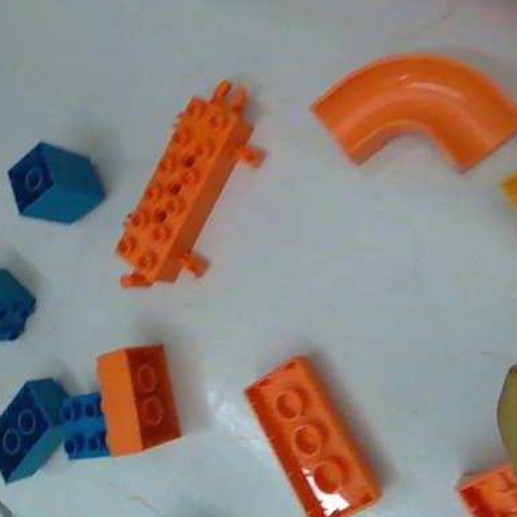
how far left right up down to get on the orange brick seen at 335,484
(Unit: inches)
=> right 1.6 inches, then down 5.1 inches
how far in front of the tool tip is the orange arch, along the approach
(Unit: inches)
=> roughly 5.9 inches
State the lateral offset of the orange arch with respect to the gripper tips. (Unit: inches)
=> right 3.2 inches
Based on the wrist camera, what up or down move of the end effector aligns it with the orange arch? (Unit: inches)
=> up 0.5 inches
